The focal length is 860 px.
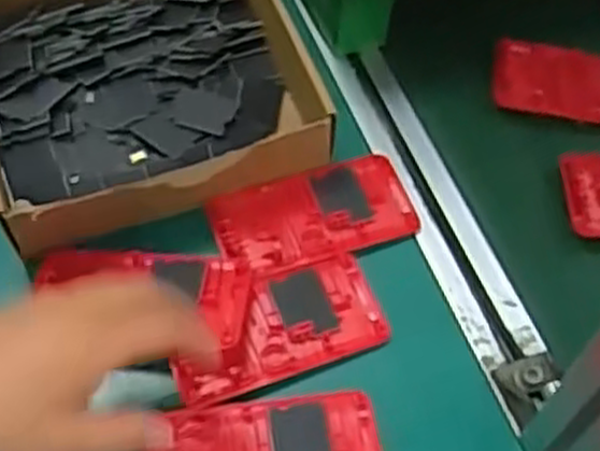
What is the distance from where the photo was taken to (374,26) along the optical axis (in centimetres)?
57.6

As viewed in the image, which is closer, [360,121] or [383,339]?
[383,339]

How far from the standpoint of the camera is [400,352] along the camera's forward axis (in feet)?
1.62

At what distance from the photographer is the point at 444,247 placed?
0.53 m

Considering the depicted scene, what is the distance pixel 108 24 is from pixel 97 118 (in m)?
0.07

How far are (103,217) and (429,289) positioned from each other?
0.19m

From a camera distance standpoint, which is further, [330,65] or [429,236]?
[330,65]

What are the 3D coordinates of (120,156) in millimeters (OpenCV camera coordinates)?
(-111, -43, 537)

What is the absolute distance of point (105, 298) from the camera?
1.269ft

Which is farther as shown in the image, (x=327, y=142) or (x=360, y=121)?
(x=360, y=121)

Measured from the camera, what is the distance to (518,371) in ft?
1.56

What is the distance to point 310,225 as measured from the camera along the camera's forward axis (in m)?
0.52

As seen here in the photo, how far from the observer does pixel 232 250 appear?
0.50m

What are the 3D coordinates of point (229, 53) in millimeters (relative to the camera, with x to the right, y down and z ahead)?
(-47, -115, 577)

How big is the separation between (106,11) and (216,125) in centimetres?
11.5

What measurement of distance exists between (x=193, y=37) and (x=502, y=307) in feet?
0.88

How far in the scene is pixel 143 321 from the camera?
0.37 m

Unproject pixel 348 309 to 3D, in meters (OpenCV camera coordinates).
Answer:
(0.028, 0.048, 0.497)

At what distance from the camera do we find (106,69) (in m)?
0.56

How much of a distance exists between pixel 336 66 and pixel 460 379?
23.4 centimetres

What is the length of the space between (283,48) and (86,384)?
0.30 m
